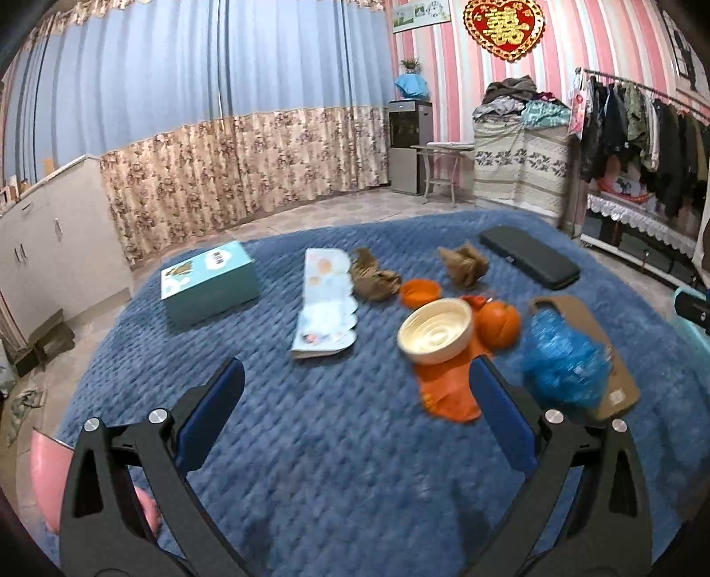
What distance is the cream bowl @ (437, 331) from the camera at (cm)? Answer: 20.9 centimeters.
Estimate the true distance between the teal box @ (209, 284) and the spot at pixel (166, 199). (in cm) Answer: 205.1 centimeters or so.
Depth check: which is nearer the camera, the white booklet @ (328, 306) or the orange wrapper @ (448, 394)? Answer: The orange wrapper, it seems.
what depth is the curtain @ (222, 133) at
(in cm) Answer: Approximately 176.9 centimeters.
hey which is further back, the black case @ (530, 261) or the crumpled blue plastic bag @ (564, 359) Answer: It's the black case.
How big is the depth gap between the orange lid @ (420, 292) and the orange fruit @ (499, 322) (cm)? Answer: It's 7.8 centimeters farther away.
what depth is the spot at pixel (443, 278) at
(in cm) Answer: Approximately 30.0 centimeters.
Distance of the blue blanket @ (337, 444) from the lens (cm)? Answer: Approximately 14.7 centimeters.
